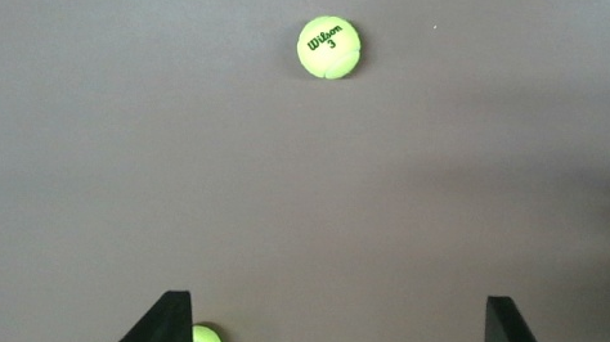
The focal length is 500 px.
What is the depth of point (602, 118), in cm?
59.4
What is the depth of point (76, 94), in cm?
60.3
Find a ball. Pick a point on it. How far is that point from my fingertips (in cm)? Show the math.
Where the fingertips would meet: at (339, 323), depth ≈ 16.4 cm
Ball: at (328, 40), depth ≈ 52.6 cm
Ahead = object depth - fingertip depth = 52.6 - 16.4 = 36.2 cm
Right of the fingertips ≈ -3.4 cm
Down from the fingertips ≈ -16.2 cm
Total distance = √(ahead² + right² + down²) = √(36.2² + (-3.4)² + (-16.2)²) = 39.8 cm
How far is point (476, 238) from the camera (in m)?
0.62
